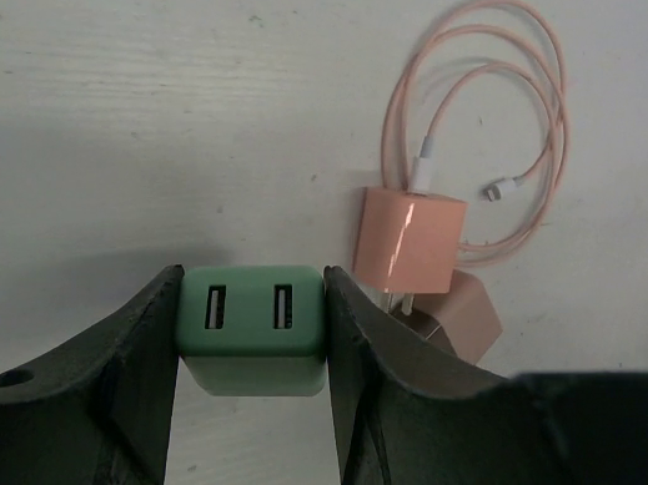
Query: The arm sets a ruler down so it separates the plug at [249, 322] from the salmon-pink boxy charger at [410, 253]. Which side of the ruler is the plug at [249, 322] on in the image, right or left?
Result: Left
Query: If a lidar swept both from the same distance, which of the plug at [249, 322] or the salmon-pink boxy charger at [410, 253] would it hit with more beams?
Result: The salmon-pink boxy charger
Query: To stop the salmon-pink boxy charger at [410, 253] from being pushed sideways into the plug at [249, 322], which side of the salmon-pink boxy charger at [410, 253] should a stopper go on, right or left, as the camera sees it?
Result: Left
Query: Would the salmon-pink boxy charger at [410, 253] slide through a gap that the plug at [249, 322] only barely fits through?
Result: No
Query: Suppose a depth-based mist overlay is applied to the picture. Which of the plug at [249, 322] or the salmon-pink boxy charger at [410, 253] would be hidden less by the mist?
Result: The plug
